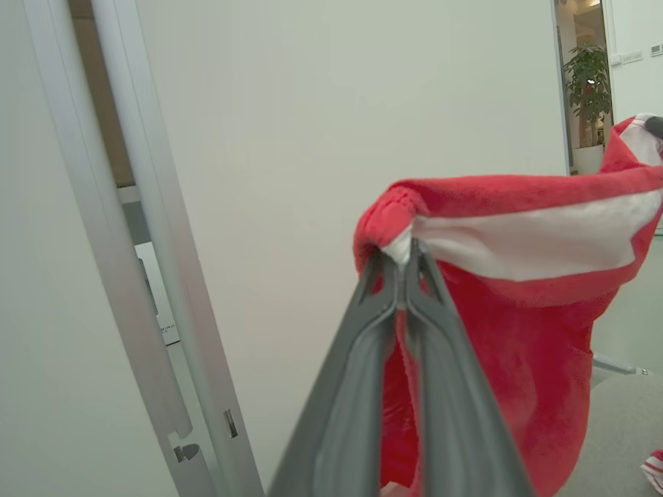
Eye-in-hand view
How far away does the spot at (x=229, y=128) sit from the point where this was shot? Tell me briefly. About 419 millimetres.
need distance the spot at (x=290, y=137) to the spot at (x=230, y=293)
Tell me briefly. roughly 197 millimetres
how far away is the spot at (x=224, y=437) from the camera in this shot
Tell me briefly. I'd say 434 millimetres.
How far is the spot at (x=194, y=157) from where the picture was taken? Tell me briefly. I'd estimate 408 millimetres.
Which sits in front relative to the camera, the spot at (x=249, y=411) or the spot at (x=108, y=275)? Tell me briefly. I'd say the spot at (x=108, y=275).
